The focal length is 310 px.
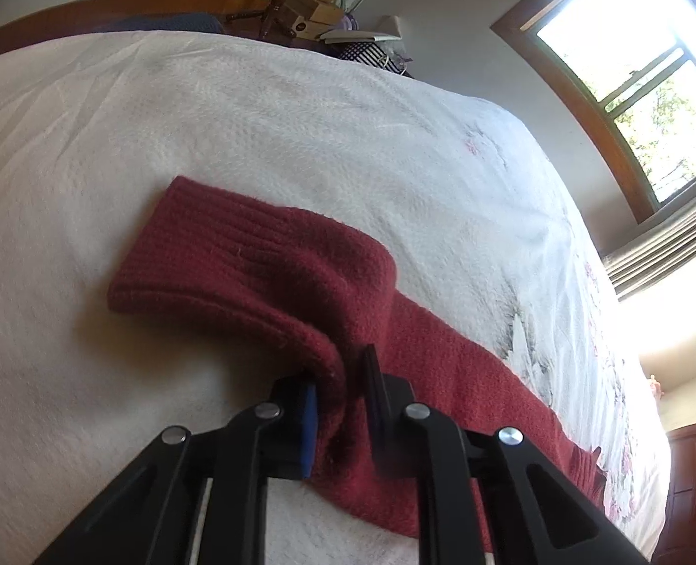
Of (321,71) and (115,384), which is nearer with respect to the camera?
(115,384)

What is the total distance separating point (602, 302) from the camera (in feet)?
2.51

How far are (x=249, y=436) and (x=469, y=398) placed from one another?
0.563 ft

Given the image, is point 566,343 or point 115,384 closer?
point 115,384

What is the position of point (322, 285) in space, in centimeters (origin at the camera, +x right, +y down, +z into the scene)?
(-1.0, 0.1, 12.2)

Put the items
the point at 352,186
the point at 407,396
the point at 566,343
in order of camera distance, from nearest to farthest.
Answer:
the point at 407,396 → the point at 352,186 → the point at 566,343

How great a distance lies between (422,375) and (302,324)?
0.10 m

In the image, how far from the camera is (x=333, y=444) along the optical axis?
4.82 inches

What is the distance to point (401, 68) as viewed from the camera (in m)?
1.48

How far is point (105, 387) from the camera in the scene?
0.283ft

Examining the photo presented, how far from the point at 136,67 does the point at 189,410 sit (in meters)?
0.26

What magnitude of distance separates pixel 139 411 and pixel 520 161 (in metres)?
0.90

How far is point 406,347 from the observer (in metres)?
0.18

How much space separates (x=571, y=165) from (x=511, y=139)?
3.081 ft

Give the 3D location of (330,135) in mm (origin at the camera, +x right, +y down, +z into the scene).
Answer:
(-15, -127, 243)

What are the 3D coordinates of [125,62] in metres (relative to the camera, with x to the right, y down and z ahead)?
(-0.182, -0.182, 0.148)

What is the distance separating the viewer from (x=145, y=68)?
0.16m

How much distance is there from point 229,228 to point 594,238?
192.3cm

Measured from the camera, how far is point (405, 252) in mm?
228

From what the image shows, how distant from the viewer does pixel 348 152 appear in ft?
0.80

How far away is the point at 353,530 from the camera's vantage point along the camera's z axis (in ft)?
0.38

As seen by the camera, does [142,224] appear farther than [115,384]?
Yes

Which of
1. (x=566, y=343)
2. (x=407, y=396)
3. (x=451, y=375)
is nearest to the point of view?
(x=407, y=396)
